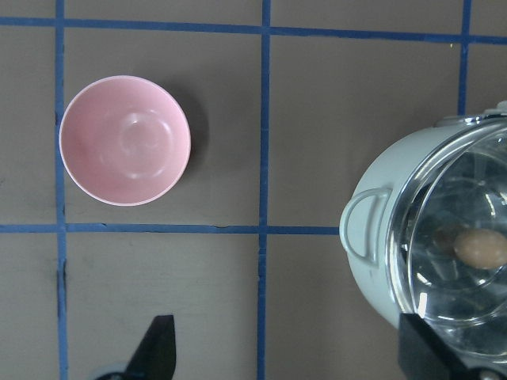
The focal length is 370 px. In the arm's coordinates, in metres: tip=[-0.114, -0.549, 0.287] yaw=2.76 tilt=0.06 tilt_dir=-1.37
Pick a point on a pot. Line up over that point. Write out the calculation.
Pot: at (428, 194)
Spot straight below the gripper: (273, 225)
Gap right in the image ≈ 0.133 m
Gap up in the image ≈ 0.046 m
Image right, in the arm's axes = (cos(yaw), sin(yaw)) = (cos(2.76), sin(2.76)) = (-0.928, 0.372)
Image up, in the arm's axes = (-sin(yaw), cos(yaw)) = (-0.372, -0.928)
Move = gap right × image right + gap up × image up = 0.133 × (-0.928, 0.372) + 0.046 × (-0.372, -0.928) = (-0.141, 0.007) m
New position = tip + move = (-0.114, -0.549) + (-0.141, 0.007) = (-0.255, -0.542) m
Distance to move = √((-0.141)² + 0.007²) = 0.141 m
Already lined up (within 0.02 m)? 0.141 ≥ 0.02, so no
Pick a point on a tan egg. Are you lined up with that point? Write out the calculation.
Tan egg: at (479, 247)
Spot straight below the gripper: (273, 225)
Gap right in the image ≈ 0.217 m
Gap up in the image ≈ -0.015 m
Image right, in the arm's axes = (cos(yaw), sin(yaw)) = (cos(2.76), sin(2.76)) = (-0.928, 0.372)
Image up, in the arm's axes = (-sin(yaw), cos(yaw)) = (-0.372, -0.928)
Move = gap right × image right + gap up × image up = 0.217 × (-0.928, 0.372) + (-0.015) × (-0.372, -0.928) = (-0.196, 0.095) m
New position = tip + move = (-0.114, -0.549) + (-0.196, 0.095) = (-0.310, -0.454) m
Distance to move = √((-0.196)² + 0.095²) = 0.218 m
Lined up (within 0.02 m)? 0.218 ≥ 0.02, so no
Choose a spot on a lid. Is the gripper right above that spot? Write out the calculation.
Lid: at (456, 257)
Spot straight below the gripper: (273, 225)
Gap right in the image ≈ 0.196 m
Gap up in the image ≈ -0.028 m
Image right, in the arm's axes = (cos(yaw), sin(yaw)) = (cos(2.76), sin(2.76)) = (-0.928, 0.372)
Image up, in the arm's axes = (-sin(yaw), cos(yaw)) = (-0.372, -0.928)
Move = gap right × image right + gap up × image up = 0.196 × (-0.928, 0.372) + (-0.028) × (-0.372, -0.928) = (-0.171, 0.099) m
New position = tip + move = (-0.114, -0.549) + (-0.171, 0.099) = (-0.285, -0.450) m
Distance to move = √((-0.171)² + 0.099²) = 0.198 m
Lined up (within 0.02 m)? 0.198 ≥ 0.02, so no
